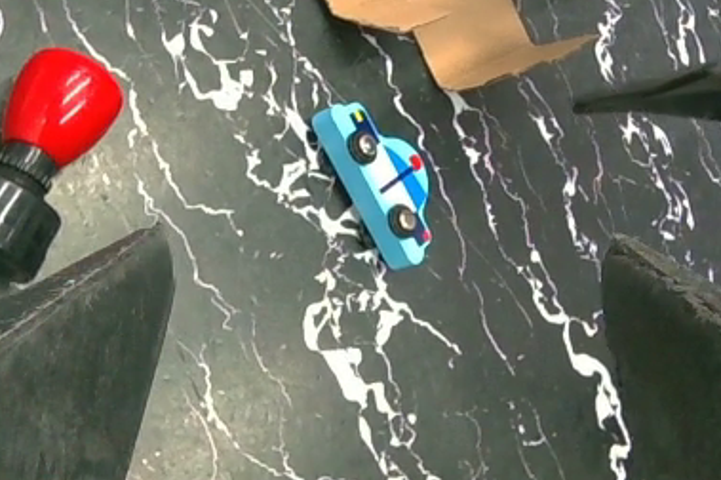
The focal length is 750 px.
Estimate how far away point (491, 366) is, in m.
0.383
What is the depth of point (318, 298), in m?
0.330
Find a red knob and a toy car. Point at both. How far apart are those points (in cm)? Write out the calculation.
Red knob: at (65, 105), depth ≈ 25.0 cm
Toy car: at (381, 172), depth ≈ 34.3 cm
Offset in the image plane ≈ 10.8 cm
Depth offset = 34.3 − 25.0 = 9.3 cm
Total distance = √(offset in the image plane² + depth offset²) = √(10.8² + 9.3²) = 14.3 cm
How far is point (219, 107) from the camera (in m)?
0.321
